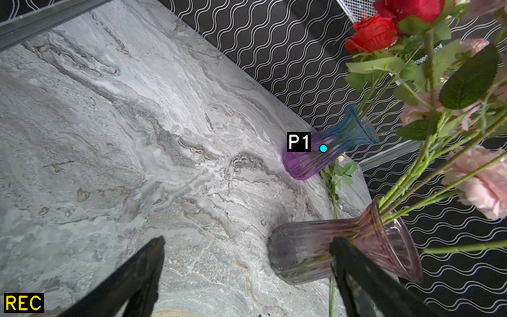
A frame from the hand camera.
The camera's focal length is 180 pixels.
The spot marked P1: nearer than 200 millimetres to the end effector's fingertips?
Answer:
No
